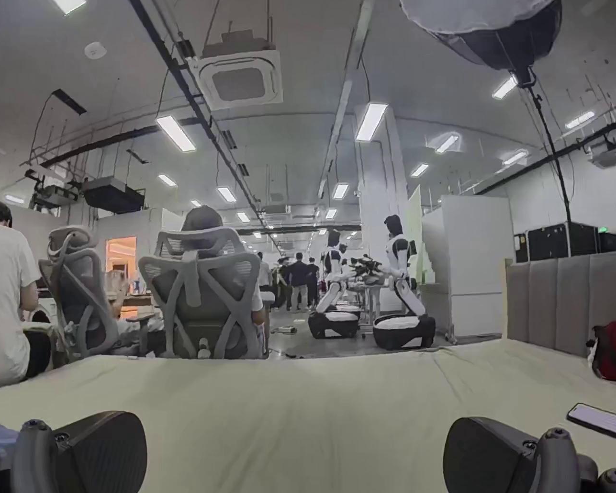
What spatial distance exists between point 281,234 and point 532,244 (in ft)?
20.92

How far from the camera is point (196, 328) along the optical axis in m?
1.09

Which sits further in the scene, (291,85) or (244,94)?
(291,85)

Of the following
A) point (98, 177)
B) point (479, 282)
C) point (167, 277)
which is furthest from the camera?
point (98, 177)

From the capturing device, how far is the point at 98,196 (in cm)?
542.2

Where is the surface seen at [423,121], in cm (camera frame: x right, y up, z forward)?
(312.0, 348.5, 660.9)

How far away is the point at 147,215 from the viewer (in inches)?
253.67

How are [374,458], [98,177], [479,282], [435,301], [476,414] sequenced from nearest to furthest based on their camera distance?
[374,458] → [476,414] → [479,282] → [435,301] → [98,177]

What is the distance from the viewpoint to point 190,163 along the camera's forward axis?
6947 millimetres

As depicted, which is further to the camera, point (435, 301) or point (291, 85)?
point (291, 85)

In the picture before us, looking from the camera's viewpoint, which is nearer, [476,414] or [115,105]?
[476,414]

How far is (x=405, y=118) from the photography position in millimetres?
6604

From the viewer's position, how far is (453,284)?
292.0 centimetres

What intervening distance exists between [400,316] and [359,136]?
3.39 metres

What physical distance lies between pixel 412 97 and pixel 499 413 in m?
6.73

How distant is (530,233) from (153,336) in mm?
5060

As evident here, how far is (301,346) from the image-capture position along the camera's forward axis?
10.437 feet

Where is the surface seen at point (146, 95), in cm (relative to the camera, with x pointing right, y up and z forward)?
(-316.5, 320.3, 439.8)

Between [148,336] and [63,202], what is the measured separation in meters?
7.28

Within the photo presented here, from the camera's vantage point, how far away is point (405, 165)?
271.85 inches

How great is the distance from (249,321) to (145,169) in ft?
24.68

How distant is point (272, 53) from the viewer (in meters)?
2.57

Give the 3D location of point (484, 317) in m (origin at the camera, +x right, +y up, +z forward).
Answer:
(2.163, -0.780, 2.802)
